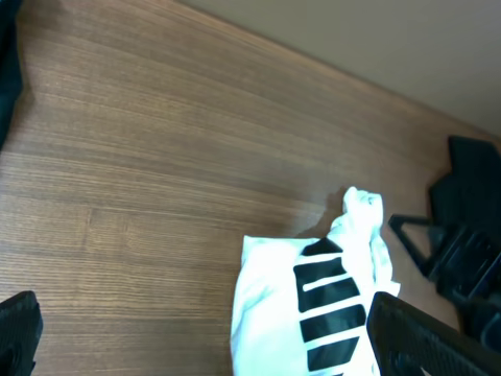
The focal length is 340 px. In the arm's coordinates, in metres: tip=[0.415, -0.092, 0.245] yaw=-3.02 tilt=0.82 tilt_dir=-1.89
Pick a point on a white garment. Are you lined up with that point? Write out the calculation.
White garment: at (270, 349)
Going straight down, the gripper lands at: (92, 287)
Gap right in the image ≈ 0.171 m
Gap up in the image ≈ -0.058 m
Image right, in the arm's axes = (cos(yaw), sin(yaw)) = (cos(-3.02), sin(-3.02)) = (-0.993, -0.121)
Image up, in the arm's axes = (-sin(yaw), cos(yaw)) = (0.121, -0.993)
Move = gap right × image right + gap up × image up = 0.171 × (-0.993, -0.121) + (-0.058) × (0.121, -0.993) = (-0.177, 0.037) m
New position = tip + move = (0.415, -0.092) + (-0.177, 0.037) = (0.238, -0.055) m
Length of the move = √((-0.177)² + 0.037²) = 0.181 m
Lined up (within 0.02 m)? 0.181 ≥ 0.02, so no
